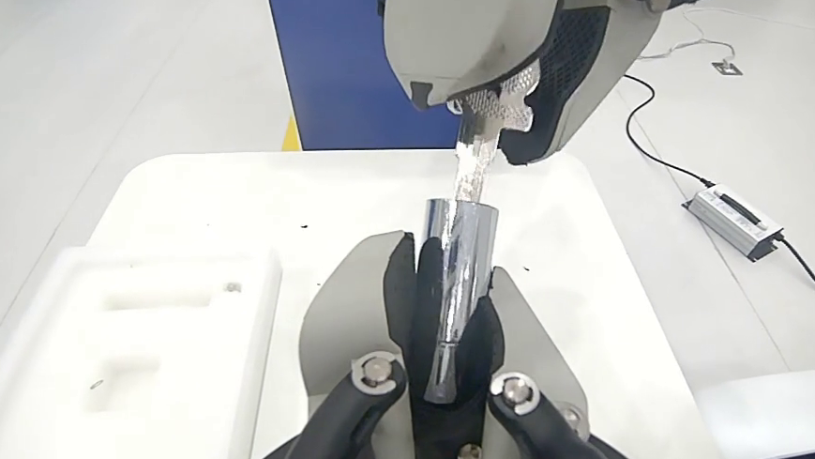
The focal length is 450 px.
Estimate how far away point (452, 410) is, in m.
0.103
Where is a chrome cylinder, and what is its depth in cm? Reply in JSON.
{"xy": [464, 226], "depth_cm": 10.7}
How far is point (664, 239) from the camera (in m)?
1.410
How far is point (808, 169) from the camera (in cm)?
169.4
